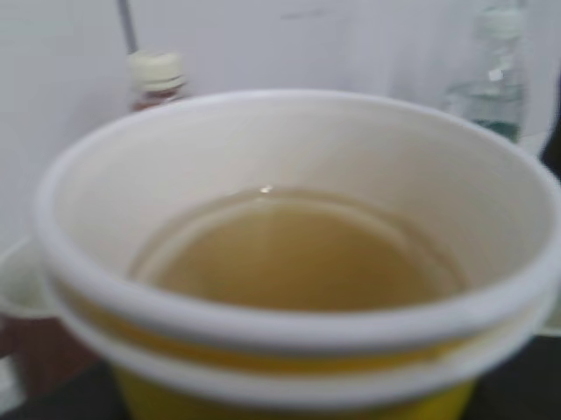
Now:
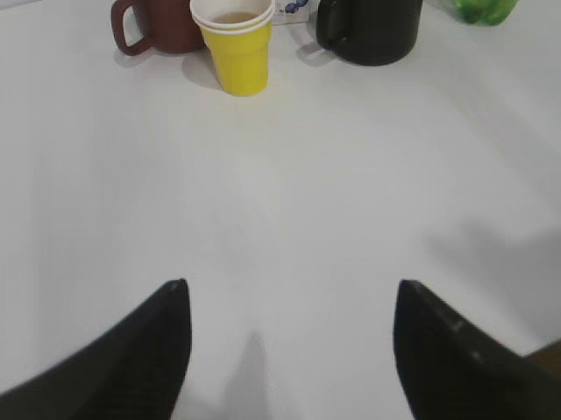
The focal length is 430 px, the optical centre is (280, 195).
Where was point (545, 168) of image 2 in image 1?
out of view
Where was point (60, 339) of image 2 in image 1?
out of view
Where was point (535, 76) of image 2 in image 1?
out of view
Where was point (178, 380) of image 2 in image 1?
on the gripper
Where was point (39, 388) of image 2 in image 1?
on the gripper
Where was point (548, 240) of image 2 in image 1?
out of view
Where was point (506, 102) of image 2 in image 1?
out of view
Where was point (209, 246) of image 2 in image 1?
out of view
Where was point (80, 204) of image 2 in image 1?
out of view
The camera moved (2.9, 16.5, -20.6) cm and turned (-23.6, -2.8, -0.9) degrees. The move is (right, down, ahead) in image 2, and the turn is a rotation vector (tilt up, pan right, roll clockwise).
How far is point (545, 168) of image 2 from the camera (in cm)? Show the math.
Same point in image 1: out of view, so can't triangulate
Estimated depth ≈ 34.4 cm
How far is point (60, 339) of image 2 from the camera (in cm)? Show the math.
Same point in image 1: out of view, so can't triangulate
Estimated depth ≈ 28.5 cm
